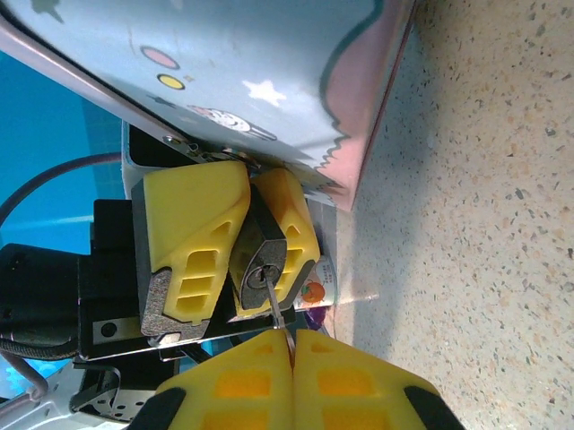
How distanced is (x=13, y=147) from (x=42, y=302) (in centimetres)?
64.0

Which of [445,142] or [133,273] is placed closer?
[133,273]

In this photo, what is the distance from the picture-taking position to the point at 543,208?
0.418 ft

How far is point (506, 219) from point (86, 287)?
17.8cm

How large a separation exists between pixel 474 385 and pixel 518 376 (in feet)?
0.13

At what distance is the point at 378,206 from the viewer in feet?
0.96

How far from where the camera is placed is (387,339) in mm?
305

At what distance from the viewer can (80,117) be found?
26.35 inches

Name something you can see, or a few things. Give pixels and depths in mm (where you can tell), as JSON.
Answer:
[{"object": "small dark padlock", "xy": [261, 263], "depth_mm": 114}, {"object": "thin metal key", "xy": [276, 313]}, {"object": "speckled table", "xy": [484, 223], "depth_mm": 161}]

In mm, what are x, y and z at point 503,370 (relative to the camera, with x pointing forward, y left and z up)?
(158, -98, -69)

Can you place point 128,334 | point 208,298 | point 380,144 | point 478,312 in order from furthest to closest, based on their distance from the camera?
1. point 380,144
2. point 478,312
3. point 128,334
4. point 208,298

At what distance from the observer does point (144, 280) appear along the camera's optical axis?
112 millimetres

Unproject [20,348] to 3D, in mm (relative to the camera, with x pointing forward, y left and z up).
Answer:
(191, 147, -71)

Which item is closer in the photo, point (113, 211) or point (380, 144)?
point (113, 211)

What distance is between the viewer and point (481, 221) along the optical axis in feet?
0.54

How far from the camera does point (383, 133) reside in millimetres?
268

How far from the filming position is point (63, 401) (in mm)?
272

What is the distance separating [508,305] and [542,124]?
0.08 m
